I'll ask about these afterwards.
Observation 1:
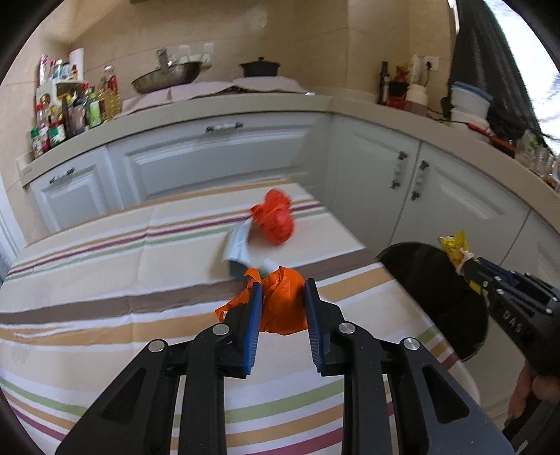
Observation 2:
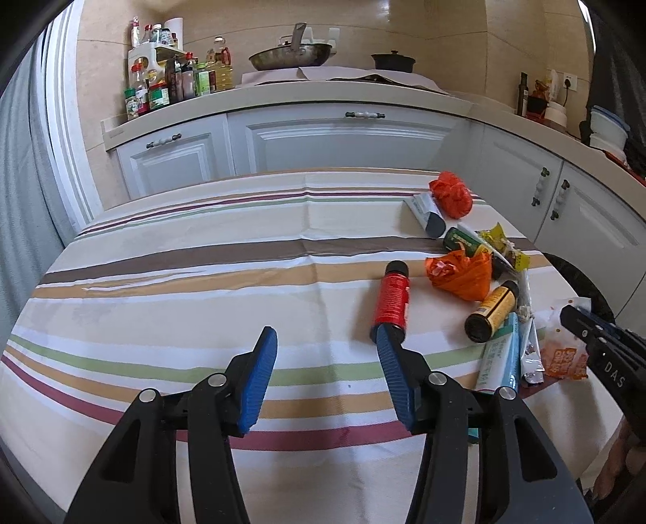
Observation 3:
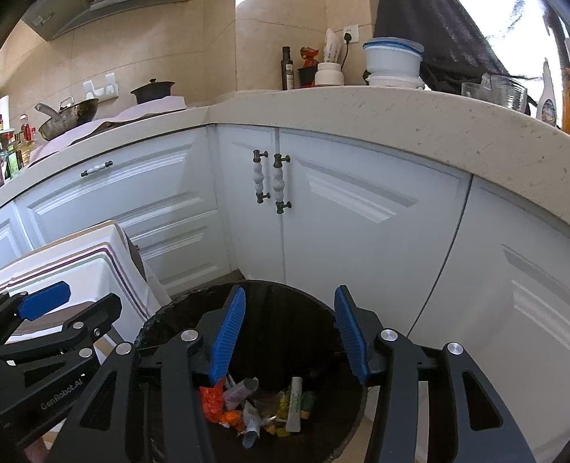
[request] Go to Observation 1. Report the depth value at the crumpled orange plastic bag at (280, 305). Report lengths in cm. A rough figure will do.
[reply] Close to 11 cm.
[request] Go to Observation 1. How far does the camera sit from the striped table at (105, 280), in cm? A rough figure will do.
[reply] Estimated at 21 cm.
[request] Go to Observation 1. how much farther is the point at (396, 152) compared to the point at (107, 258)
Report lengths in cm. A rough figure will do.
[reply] Around 29 cm deeper.
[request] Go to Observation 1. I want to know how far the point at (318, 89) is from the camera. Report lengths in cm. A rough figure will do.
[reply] I'd estimate 90 cm.
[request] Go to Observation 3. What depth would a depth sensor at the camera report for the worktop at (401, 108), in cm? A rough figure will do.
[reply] 17 cm, roughly.
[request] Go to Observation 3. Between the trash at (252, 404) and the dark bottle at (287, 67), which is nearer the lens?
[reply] It's the trash.
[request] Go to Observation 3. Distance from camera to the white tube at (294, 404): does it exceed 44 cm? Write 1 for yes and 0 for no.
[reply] 0
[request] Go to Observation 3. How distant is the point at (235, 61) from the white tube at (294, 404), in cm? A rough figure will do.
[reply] Close to 101 cm.
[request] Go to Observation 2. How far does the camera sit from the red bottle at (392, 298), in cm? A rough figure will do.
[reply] It's roughly 16 cm from the lens.
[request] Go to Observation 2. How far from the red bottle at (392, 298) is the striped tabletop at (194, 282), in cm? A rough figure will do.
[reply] They're about 17 cm apart.
